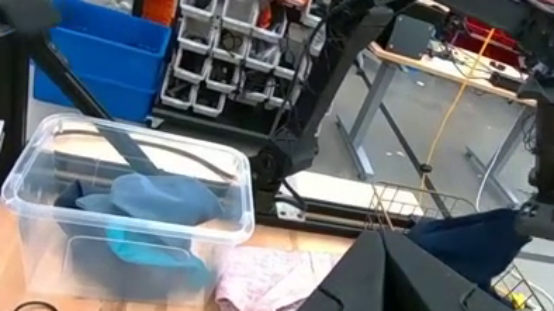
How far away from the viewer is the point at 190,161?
2.088 ft

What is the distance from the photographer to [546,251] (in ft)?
8.792

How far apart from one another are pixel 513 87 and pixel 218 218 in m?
2.463

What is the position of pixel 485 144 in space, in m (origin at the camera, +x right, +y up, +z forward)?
(1.825, 0.100, 3.782)

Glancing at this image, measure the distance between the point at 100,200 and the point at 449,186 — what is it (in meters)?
2.720

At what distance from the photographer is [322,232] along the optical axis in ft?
2.579

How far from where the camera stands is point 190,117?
7.826ft

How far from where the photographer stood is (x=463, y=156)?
11.170ft

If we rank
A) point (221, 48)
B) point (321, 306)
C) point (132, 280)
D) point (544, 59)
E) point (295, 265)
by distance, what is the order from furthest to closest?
point (221, 48) → point (295, 265) → point (132, 280) → point (544, 59) → point (321, 306)

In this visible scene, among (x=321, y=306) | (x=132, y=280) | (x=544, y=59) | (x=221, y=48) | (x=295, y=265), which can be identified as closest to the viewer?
(x=321, y=306)

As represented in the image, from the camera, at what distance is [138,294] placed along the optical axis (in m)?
0.577

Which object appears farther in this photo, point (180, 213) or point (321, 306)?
point (180, 213)

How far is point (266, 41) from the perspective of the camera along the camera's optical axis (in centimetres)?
226.5

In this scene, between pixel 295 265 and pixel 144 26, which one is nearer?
pixel 295 265

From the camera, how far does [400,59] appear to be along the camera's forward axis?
2265 millimetres

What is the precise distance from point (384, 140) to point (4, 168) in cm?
280.4

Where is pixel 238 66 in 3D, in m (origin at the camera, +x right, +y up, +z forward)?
(-0.184, 0.438, 2.312)

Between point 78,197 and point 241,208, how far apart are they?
226 millimetres

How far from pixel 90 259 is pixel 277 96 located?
1.942 metres

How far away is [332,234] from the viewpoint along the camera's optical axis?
78.9 centimetres

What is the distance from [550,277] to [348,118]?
165.6cm

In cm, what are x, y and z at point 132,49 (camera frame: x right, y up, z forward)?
(-63.4, 46.9, 213.4)

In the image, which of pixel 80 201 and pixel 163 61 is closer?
pixel 80 201
